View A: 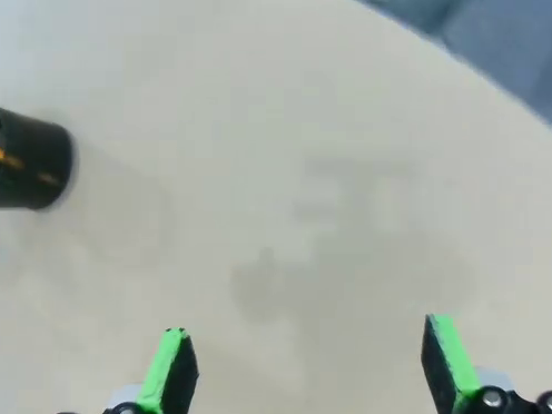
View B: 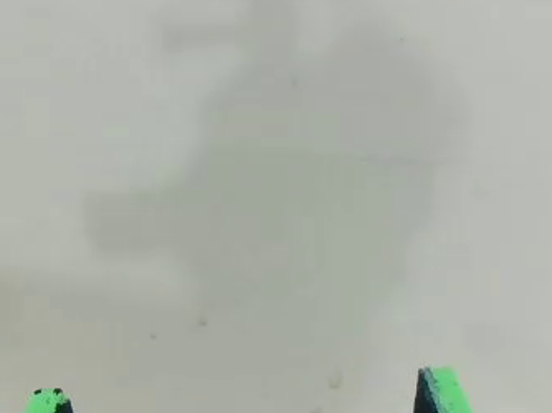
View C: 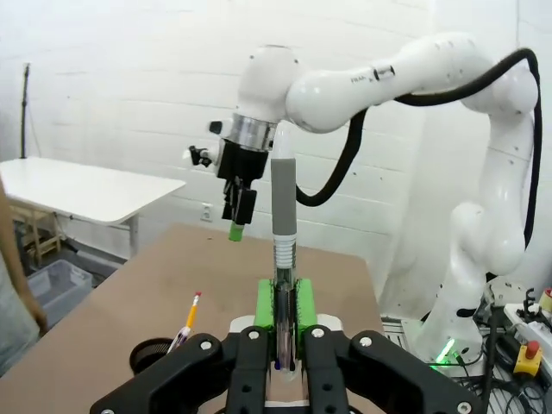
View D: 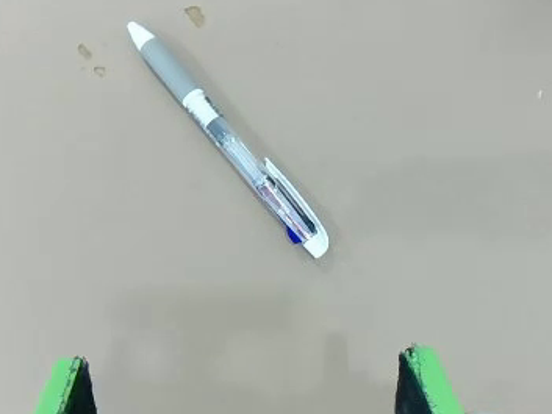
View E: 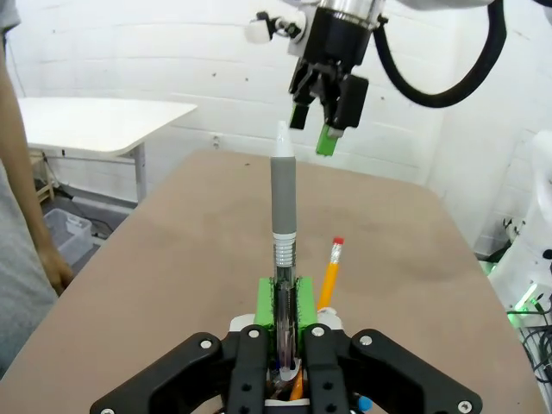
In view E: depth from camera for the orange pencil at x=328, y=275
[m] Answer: 0.202 m
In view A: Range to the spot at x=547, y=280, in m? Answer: 0.279 m
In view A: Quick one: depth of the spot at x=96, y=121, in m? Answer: 0.319 m
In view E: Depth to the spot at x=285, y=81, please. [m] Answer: 1.462 m
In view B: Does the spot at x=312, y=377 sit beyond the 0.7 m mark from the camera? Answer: no
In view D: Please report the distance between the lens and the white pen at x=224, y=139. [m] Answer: 0.245 m
